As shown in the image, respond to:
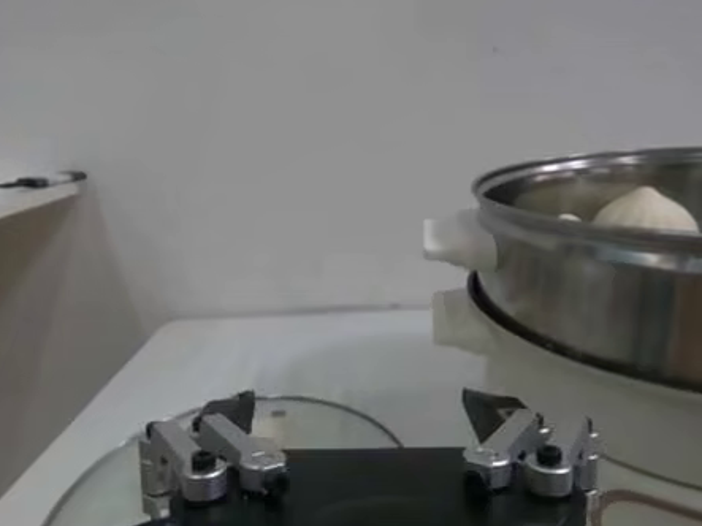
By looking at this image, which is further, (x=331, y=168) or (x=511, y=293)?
(x=331, y=168)

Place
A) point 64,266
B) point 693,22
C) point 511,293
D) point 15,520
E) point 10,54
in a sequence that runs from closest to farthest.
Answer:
point 511,293, point 15,520, point 693,22, point 10,54, point 64,266

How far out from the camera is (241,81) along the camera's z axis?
2.124ft

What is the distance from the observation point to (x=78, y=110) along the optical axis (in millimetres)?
668

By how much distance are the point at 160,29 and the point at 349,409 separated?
0.51 meters

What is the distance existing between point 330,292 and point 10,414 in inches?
21.96

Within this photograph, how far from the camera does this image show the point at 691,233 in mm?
219

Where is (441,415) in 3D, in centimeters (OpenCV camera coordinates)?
(8.3, 14.0, 47.7)

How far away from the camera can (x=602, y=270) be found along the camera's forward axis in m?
0.24

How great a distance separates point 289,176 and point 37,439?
598 mm

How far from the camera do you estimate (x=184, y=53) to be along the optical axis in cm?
64.1

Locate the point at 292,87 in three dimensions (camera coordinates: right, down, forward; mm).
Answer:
(-73, -216, 647)

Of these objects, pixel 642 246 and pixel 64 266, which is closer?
pixel 642 246

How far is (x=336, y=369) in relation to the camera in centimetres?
57.4

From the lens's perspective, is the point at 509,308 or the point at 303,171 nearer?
the point at 509,308

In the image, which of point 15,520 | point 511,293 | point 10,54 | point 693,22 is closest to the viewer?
point 511,293

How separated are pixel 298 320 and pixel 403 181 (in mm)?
231

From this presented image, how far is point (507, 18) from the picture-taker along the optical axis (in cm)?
60.8

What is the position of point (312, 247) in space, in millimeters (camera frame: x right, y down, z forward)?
(-52, -20, 706)

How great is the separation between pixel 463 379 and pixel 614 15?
44.2cm

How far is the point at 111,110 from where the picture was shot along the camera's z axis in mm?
666

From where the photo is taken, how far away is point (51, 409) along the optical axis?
2.608 feet
